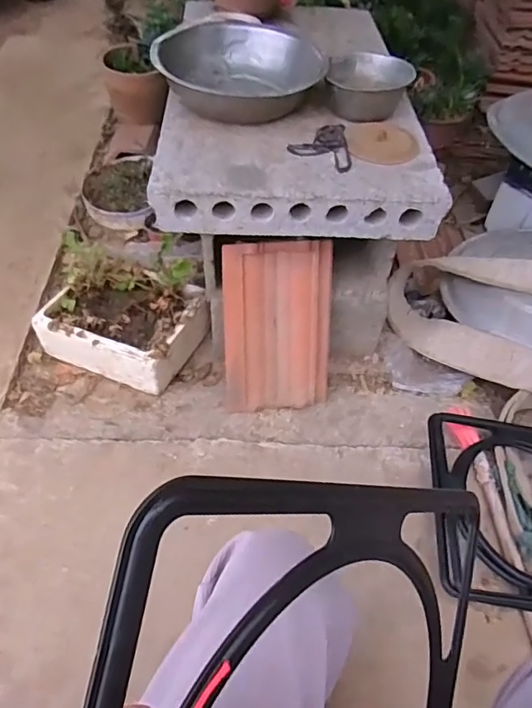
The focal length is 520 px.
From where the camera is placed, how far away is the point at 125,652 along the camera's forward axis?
0.666 feet

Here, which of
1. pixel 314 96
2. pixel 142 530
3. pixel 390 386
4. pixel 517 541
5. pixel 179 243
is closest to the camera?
pixel 142 530

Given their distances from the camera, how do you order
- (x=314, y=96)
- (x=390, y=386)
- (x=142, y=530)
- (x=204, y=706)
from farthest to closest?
(x=390, y=386), (x=314, y=96), (x=204, y=706), (x=142, y=530)

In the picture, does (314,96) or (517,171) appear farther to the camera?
(517,171)

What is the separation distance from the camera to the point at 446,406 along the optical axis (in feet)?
3.695

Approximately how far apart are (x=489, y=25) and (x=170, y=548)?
2055 mm

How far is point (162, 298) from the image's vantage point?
1.127m

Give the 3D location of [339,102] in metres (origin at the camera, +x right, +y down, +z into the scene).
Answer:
(0.136, -0.465, 0.968)

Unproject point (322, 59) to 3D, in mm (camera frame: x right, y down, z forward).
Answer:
(108, -562, 1002)

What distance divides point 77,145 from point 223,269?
112.0 cm

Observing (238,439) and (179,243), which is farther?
(179,243)

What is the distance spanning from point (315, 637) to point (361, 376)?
824mm

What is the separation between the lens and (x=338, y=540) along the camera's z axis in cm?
29.1

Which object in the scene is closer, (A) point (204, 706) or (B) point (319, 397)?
(A) point (204, 706)

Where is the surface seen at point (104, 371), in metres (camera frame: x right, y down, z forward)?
(-0.336, 0.037, 1.094)

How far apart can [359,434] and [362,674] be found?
1.386ft

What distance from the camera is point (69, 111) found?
188.8 cm

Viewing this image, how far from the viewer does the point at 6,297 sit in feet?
3.964

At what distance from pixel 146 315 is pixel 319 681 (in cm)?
83.9

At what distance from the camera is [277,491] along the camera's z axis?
254mm

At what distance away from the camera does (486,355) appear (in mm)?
1128

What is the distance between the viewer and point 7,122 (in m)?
1.798

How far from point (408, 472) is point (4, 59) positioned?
2086 millimetres
